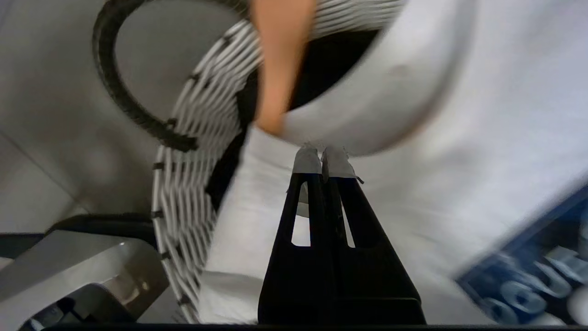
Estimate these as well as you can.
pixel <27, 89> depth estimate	62 cm
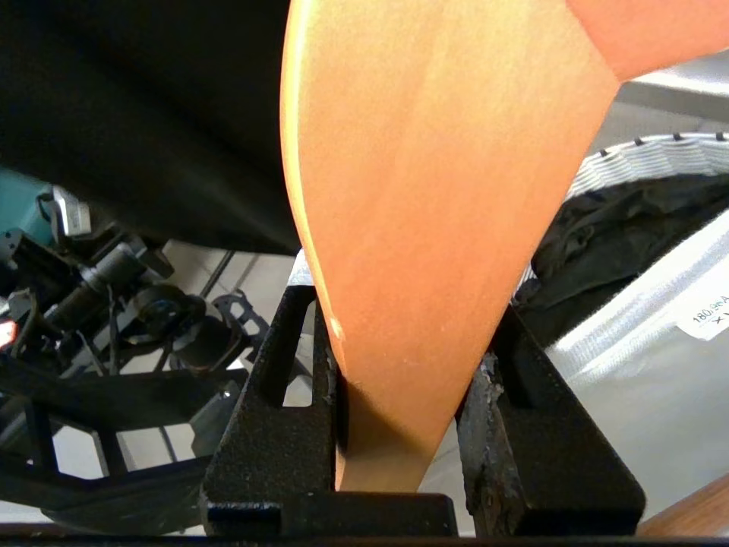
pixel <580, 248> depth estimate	60 cm
